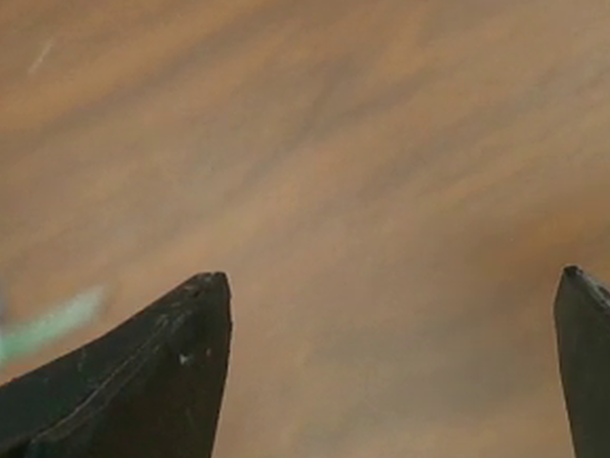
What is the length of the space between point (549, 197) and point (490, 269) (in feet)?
0.109

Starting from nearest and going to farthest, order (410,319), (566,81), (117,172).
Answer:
(566,81) < (410,319) < (117,172)

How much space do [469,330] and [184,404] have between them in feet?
0.626

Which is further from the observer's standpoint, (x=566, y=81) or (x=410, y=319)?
(x=410, y=319)

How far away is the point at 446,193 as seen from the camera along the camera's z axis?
296 millimetres

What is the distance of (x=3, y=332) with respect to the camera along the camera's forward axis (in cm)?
36.8

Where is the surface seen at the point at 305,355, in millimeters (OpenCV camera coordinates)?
(1, 48, 322)

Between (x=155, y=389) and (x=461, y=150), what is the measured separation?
0.204 metres

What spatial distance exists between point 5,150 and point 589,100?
237mm

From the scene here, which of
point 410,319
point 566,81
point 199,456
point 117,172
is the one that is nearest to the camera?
point 199,456

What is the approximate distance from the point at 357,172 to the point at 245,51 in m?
0.063

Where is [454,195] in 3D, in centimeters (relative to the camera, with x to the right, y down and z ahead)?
(5.4, -1.2, 29.5)

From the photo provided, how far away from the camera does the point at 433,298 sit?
0.990 ft

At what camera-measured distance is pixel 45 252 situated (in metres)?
0.358

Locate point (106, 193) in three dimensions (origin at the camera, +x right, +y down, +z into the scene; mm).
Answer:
(-79, -15, 345)

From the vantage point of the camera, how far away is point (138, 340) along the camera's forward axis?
0.369 ft

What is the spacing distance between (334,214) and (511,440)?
0.343 feet

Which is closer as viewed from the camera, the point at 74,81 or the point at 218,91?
the point at 218,91

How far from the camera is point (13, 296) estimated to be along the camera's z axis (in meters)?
0.365

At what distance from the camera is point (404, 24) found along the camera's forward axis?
0.967 feet

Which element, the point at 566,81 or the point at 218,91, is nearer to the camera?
the point at 566,81

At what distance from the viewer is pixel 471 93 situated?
0.289 meters

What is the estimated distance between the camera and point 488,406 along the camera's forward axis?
0.981ft
